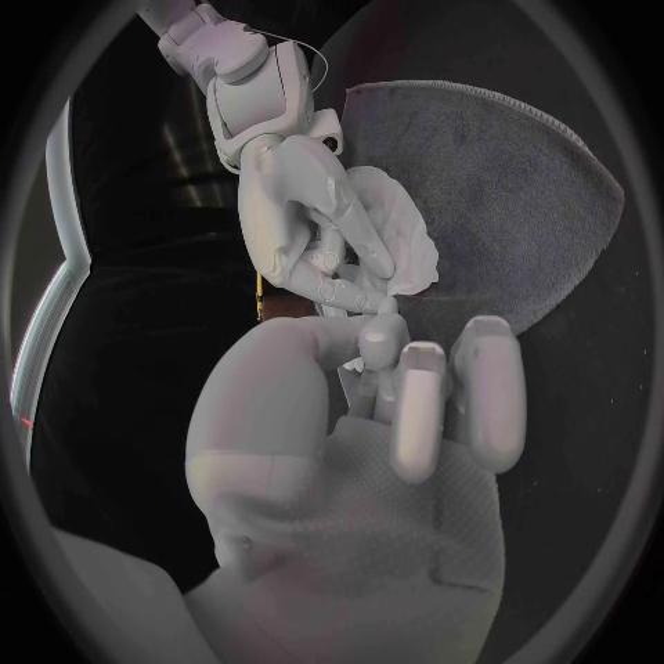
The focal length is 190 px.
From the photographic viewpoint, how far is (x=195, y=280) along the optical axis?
827mm

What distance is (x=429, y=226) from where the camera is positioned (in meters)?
0.121

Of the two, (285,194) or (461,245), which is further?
(285,194)

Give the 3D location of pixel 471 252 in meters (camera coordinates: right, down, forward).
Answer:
(0.085, -0.041, 0.094)

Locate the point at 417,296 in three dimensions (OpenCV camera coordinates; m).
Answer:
(0.066, -0.024, 0.138)

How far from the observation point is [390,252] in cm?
15.6

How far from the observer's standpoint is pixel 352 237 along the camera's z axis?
13.7 centimetres

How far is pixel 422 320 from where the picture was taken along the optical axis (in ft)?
0.442

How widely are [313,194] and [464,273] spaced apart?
11.1cm

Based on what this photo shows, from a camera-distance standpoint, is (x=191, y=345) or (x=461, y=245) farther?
(x=191, y=345)

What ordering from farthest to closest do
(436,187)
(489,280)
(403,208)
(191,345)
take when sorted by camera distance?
(191,345) → (403,208) → (436,187) → (489,280)

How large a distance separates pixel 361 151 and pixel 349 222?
12.1 centimetres

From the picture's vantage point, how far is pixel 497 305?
3.22 inches

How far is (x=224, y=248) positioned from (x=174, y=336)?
0.497 meters

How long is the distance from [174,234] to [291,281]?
117.5cm

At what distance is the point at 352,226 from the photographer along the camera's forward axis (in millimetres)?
132

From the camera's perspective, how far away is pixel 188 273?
2.696 ft

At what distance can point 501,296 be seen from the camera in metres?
0.079

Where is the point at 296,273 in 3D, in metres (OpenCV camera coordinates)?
(-0.030, -0.040, 0.151)

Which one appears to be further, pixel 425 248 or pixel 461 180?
pixel 425 248

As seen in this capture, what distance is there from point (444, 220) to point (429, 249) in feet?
0.067

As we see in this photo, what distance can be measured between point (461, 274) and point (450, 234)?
2.4cm

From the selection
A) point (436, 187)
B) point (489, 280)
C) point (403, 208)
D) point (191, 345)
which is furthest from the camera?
point (191, 345)
